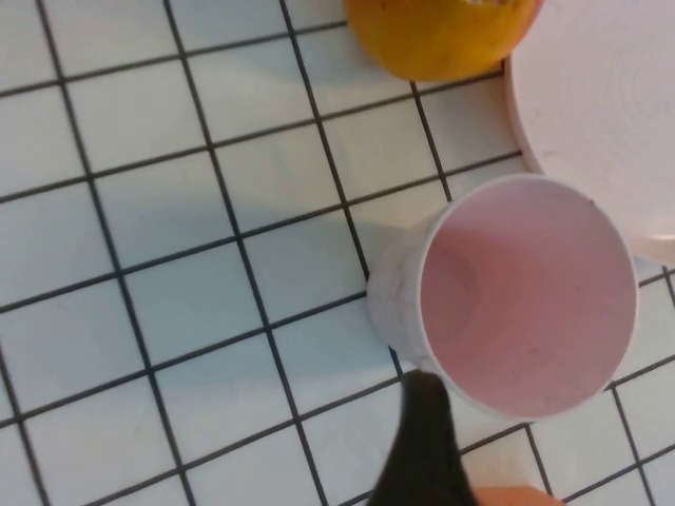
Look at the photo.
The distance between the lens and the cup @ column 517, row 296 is 28 cm.
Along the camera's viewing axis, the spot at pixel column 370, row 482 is 28 cm out.
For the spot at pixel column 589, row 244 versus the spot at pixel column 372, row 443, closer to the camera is the spot at pixel column 589, row 244.
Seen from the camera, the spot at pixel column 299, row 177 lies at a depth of 29 cm.
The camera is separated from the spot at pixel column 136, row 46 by 28 cm.
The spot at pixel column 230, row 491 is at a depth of 27 cm.
